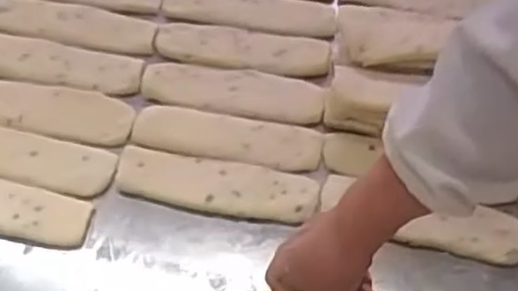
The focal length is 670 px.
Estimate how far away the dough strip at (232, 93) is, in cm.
70.6
